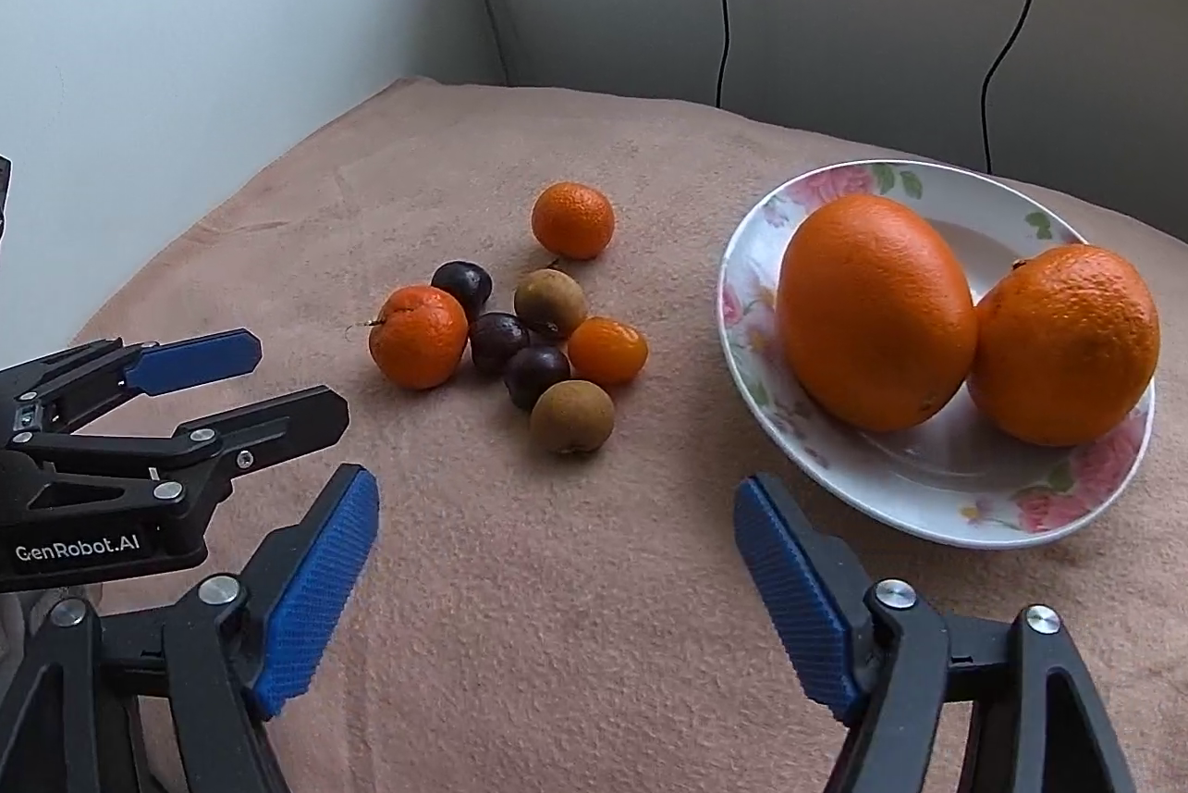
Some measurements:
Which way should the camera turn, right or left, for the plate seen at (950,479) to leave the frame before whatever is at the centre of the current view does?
left

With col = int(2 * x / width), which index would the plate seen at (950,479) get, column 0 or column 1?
column 1

